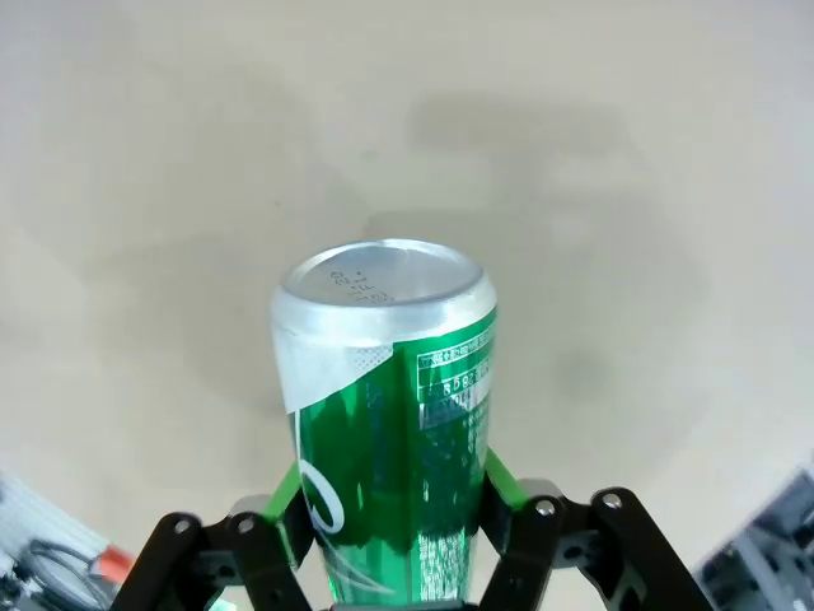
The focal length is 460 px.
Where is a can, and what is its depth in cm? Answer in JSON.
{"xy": [383, 323], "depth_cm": 7.8}
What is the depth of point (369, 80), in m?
0.152
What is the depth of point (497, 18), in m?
0.141
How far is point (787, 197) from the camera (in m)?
0.166
